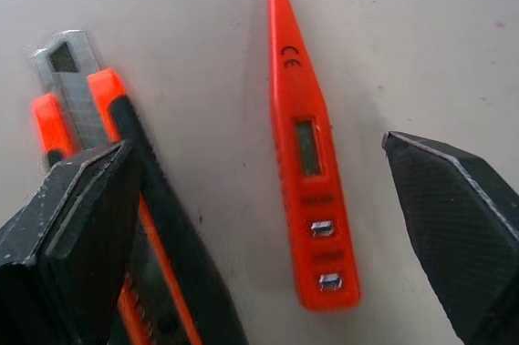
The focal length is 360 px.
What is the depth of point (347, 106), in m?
0.111
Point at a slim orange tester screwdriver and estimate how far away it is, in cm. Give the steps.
Pixel: (323, 258)
Edges: (273, 129), (328, 120)
Apparent size = sqrt((328 - 273)^2 + (129 - 120)^2) = 56 px
Actual size ≈ 1.6 cm
Distance from the camera = focal length * actual size / apparent size = 360 * 1.6 / 56 = 10.3 cm
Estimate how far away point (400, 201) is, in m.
0.089
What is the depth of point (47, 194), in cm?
6.5
